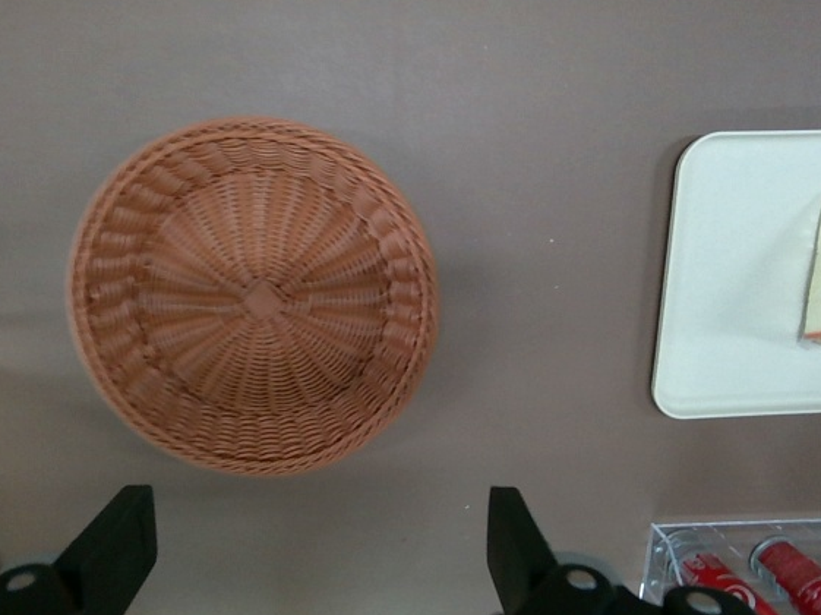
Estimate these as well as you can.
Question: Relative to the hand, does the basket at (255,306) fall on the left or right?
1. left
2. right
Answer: 1

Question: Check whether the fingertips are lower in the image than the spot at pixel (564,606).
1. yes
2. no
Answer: 2

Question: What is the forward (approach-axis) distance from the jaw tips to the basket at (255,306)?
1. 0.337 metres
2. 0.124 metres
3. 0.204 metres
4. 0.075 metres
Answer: 1

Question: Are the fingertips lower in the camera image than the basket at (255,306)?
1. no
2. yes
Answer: 2

